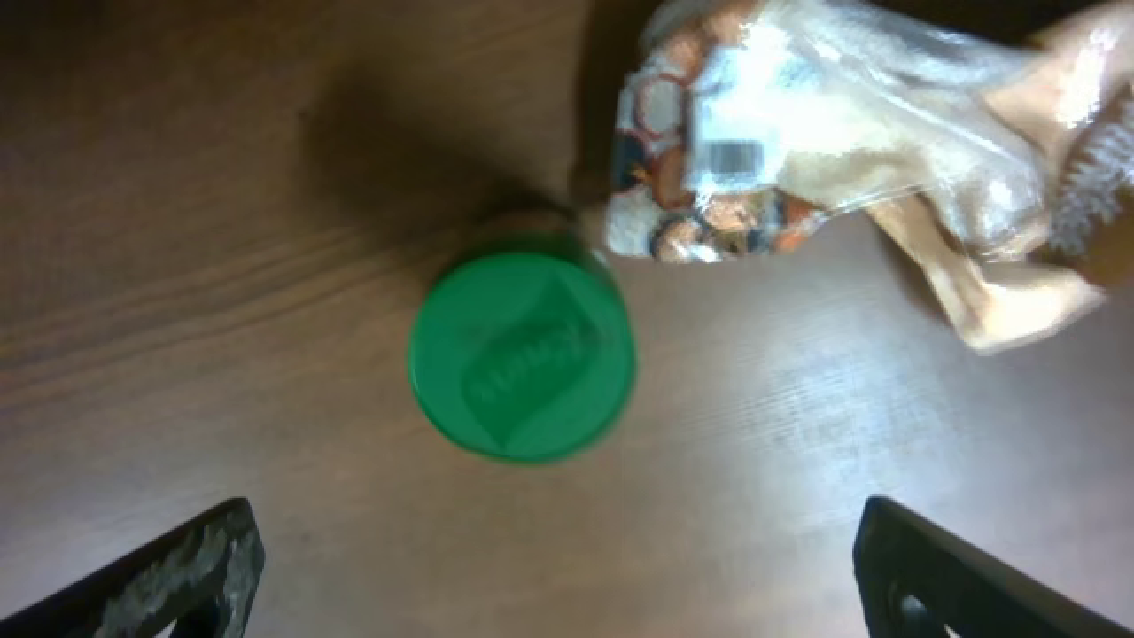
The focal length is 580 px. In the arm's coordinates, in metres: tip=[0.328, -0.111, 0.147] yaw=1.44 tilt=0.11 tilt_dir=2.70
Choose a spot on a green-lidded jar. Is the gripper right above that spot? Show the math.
Green-lidded jar: at (521, 342)
Where the gripper would land: (554, 360)
Offset right in the image: about -0.009 m
Offset up in the image: about 0.005 m
Image right, in the arm's axes = (cos(yaw), sin(yaw)) = (cos(1.44), sin(1.44)) = (0.130, 0.991)
Image up, in the arm's axes = (-sin(yaw), cos(yaw)) = (-0.991, 0.130)
Move = offset right * image right + offset up * image up = -0.009 * (0.130, 0.991) + 0.005 * (-0.991, 0.130) = (-0.006, -0.008) m
New position = tip + move = (0.328, -0.111) + (-0.006, -0.008) = (0.322, -0.119) m
Distance to move = sqrt((-0.006)^2 + (-0.008)^2) = 0.010 m
Lined up (within 0.02 m)? 0.010 < 0.02, so yes
